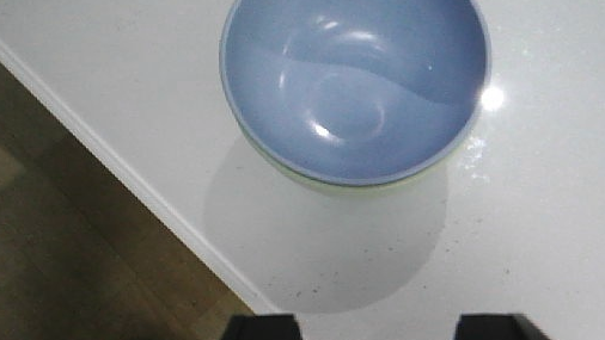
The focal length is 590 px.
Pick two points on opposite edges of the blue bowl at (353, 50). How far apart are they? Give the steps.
Physical span: about 13.1 cm
Opposite edges: (228, 19), (477, 99)
Span in pixels = sqrt((477 - 228)^2 + (99 - 19)^2) = 262 px
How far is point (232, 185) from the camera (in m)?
0.347
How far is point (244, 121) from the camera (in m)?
0.281
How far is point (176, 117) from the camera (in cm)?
36.4
